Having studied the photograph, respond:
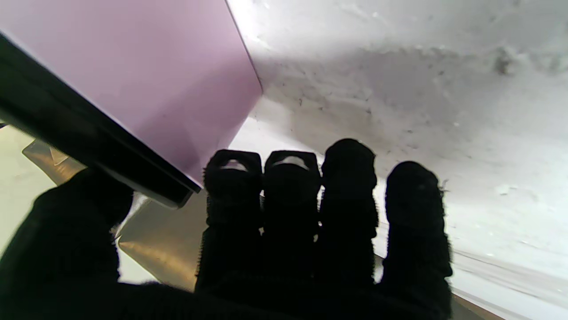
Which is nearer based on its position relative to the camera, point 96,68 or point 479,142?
point 96,68

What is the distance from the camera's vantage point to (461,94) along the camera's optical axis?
76 mm

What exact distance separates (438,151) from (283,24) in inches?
3.22

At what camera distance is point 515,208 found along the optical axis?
10.8 centimetres

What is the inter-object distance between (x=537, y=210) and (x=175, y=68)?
0.517ft

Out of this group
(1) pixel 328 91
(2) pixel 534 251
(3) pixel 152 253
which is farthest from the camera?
(3) pixel 152 253

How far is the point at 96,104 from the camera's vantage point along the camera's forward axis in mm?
71

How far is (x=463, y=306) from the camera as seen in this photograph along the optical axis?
298 mm

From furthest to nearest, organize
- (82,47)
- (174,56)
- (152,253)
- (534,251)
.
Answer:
(152,253), (534,251), (174,56), (82,47)

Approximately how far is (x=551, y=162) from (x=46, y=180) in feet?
2.486

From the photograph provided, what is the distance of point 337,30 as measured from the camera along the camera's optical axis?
8.0 centimetres

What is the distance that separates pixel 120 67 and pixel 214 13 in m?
0.042

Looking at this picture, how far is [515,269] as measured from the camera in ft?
0.517

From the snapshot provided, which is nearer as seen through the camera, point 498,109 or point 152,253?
point 498,109

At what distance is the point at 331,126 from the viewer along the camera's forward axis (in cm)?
12.9

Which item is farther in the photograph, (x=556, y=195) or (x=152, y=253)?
(x=152, y=253)

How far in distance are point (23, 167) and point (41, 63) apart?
28.90 inches

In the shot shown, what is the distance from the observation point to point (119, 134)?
7.8 centimetres

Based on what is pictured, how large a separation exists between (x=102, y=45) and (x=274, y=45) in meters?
0.060

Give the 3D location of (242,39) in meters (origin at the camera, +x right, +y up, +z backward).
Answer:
(-0.017, 0.053, -0.103)

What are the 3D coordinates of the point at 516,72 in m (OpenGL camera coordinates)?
(0.062, 0.024, -0.063)

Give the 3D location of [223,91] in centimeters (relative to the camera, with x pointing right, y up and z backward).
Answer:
(-2.4, 3.0, -10.0)

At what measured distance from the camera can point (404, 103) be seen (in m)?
0.091
